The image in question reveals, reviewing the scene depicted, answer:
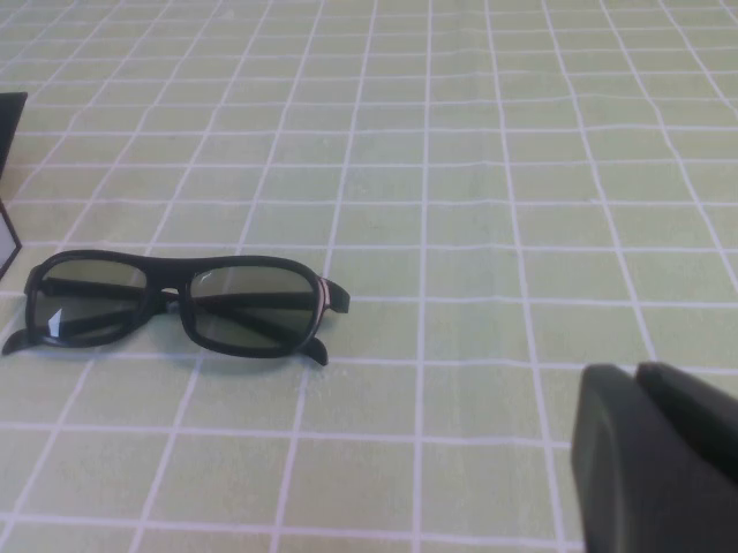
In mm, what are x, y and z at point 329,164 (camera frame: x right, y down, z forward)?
(-24, -81, 442)

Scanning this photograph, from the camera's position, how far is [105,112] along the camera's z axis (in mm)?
508

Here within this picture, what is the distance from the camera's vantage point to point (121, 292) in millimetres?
344

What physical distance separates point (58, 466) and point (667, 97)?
1.418 feet

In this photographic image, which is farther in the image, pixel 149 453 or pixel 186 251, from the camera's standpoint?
pixel 186 251

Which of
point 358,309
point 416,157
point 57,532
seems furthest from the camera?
point 416,157

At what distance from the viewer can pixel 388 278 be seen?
0.359m

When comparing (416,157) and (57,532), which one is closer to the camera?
(57,532)

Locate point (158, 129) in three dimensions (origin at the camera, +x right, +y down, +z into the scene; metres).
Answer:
(-0.143, -0.112, 0.485)

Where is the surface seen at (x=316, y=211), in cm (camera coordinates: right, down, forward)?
(-2.9, -4.7, 40.6)

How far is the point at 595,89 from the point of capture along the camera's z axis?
49.5cm

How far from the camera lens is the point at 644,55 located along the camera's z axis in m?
0.528

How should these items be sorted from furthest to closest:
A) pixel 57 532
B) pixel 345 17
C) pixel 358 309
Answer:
pixel 345 17 → pixel 358 309 → pixel 57 532

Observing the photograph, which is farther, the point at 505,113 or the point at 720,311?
the point at 505,113

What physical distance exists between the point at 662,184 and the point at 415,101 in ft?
0.586

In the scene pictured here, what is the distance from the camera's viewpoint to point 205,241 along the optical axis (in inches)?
15.37

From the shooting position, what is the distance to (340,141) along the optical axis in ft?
1.515

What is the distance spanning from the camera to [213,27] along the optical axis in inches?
24.17

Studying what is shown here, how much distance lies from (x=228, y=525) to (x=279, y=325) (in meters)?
0.095

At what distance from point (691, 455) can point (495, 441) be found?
0.222 m

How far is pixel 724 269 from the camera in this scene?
1.146ft

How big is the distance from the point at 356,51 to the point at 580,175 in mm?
234

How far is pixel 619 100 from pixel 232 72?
287 mm
